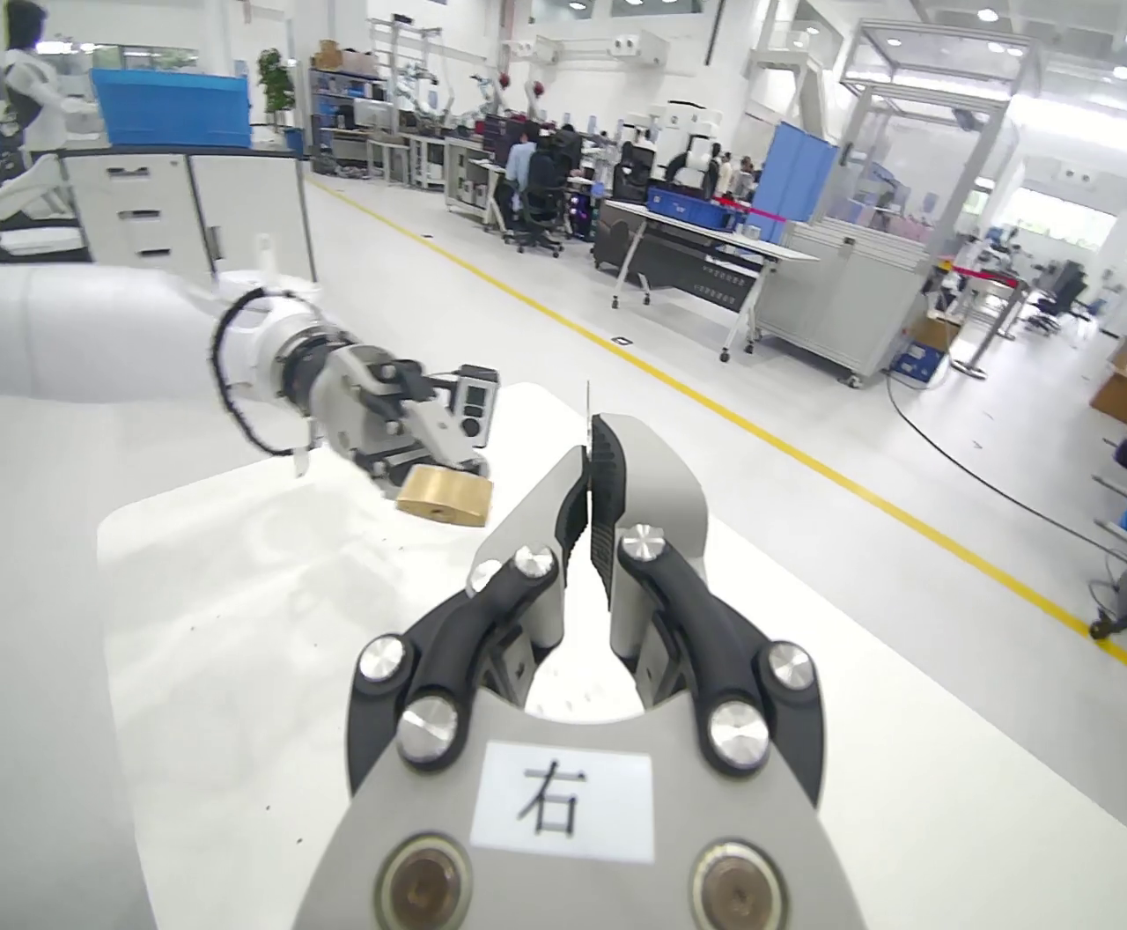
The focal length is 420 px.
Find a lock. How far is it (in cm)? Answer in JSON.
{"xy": [444, 498], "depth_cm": 20.6}
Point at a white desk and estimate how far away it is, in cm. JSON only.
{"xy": [893, 752], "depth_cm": 33.9}
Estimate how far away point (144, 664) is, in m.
0.318
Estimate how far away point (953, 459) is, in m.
2.239
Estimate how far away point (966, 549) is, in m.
1.656
